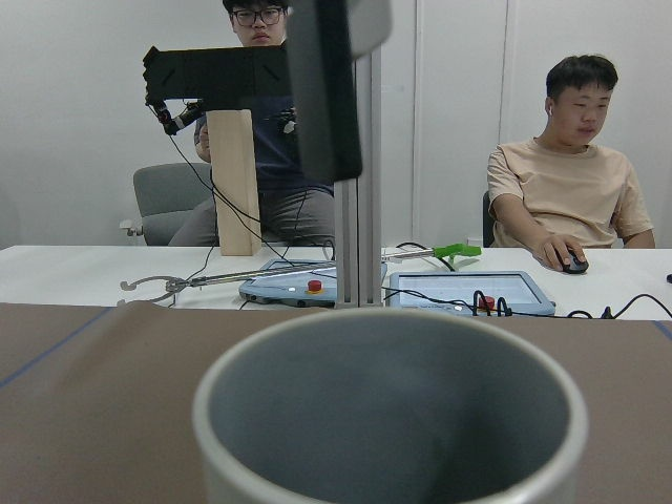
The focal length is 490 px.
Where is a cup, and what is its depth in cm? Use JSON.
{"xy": [362, 404], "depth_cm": 14.8}
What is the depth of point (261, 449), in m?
0.13
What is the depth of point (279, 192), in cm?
162.4
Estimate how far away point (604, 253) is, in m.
1.28
